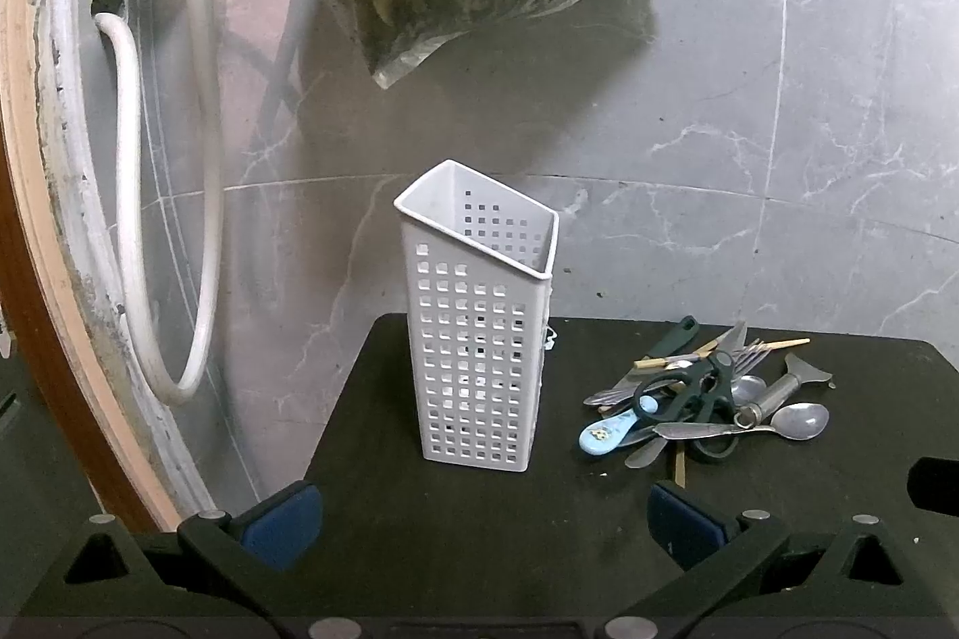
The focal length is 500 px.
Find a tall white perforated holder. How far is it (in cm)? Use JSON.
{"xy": [479, 331], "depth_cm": 26.0}
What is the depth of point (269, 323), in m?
0.518
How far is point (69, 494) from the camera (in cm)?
46.6
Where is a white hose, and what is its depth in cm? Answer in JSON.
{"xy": [134, 263], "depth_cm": 27.0}
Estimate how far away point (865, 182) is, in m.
0.379
